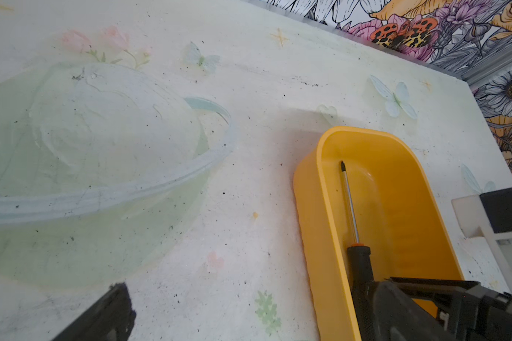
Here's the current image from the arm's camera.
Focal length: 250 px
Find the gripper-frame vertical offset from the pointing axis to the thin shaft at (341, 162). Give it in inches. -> Down: 2.6 in
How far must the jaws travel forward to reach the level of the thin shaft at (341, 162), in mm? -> About 229 mm
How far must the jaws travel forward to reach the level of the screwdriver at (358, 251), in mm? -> About 133 mm
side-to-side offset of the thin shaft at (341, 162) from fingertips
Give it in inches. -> Right: 4.6 in
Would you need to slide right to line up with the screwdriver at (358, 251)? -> Yes
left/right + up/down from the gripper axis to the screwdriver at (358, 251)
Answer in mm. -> Right: 112 mm; down: 115 mm
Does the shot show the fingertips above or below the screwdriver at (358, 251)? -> Below
